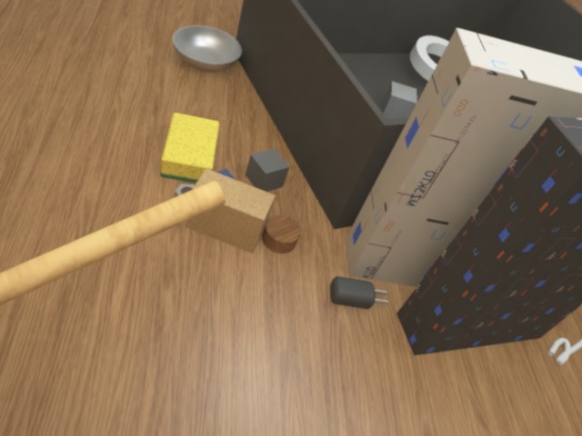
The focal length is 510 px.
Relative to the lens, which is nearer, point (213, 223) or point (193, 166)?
point (213, 223)

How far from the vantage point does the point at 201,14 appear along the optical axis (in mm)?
925

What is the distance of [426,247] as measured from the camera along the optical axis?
1.856 feet

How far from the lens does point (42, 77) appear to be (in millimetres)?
703

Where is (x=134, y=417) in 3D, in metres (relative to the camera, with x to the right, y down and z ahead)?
(-0.136, 0.173, 0.442)

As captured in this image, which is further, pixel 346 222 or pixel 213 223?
pixel 346 222

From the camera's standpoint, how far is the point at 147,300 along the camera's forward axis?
52.0 centimetres

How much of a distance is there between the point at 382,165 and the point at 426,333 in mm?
192

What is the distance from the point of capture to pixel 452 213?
1.723 feet

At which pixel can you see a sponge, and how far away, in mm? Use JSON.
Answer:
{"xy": [189, 147], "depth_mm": 638}

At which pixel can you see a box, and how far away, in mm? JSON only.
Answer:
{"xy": [548, 234], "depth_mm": 415}

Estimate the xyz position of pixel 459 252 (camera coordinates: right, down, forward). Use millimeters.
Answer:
(159, 33, 481)

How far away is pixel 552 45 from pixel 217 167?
72.5 centimetres

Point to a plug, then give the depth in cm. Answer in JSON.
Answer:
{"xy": [355, 292], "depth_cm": 56.3}

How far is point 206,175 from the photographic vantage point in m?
0.571

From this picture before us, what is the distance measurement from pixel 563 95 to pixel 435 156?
0.370 ft

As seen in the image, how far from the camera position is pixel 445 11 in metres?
0.976

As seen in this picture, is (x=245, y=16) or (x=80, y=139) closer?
(x=80, y=139)

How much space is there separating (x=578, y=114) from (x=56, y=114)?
0.596 m

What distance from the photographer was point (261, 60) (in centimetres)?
77.6
